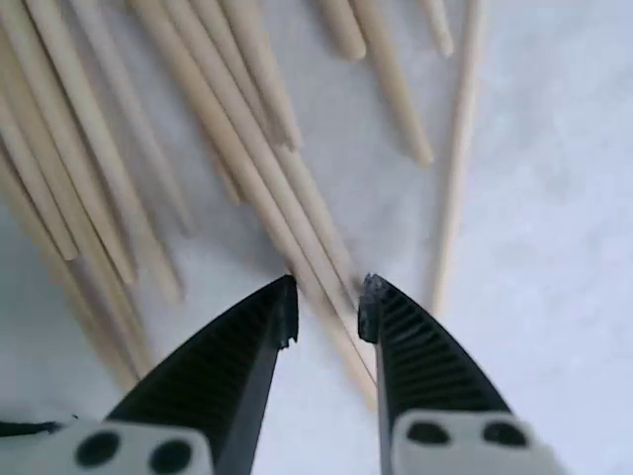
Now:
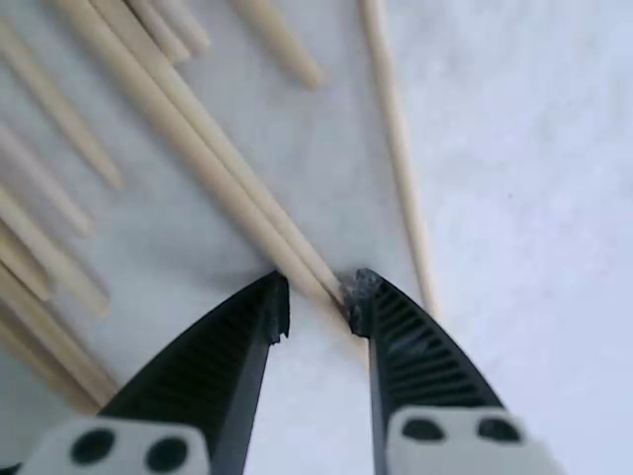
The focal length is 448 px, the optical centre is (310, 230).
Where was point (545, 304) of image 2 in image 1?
[533, 374]
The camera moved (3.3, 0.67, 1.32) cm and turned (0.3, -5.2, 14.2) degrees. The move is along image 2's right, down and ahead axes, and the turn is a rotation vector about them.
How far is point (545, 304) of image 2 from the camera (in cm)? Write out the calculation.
Match in image 1: (533, 374)
Lens distortion: small
Without the rotation = (533, 374) rotated by (-0.3, 5.2, -14.2) degrees = (618, 317)
Parallax in x = 618 - 545 = 73 px
Pixels from centre = 618 - 310 = 308 px
Depth = (focal length * move right - pixels from centre * move ahead) / parallax = (448 * 3.3 - 308 * 1.32) / 73 = (1478.4 - 406.56) / 73 = 1071.84 / 73 = 14.7 cm
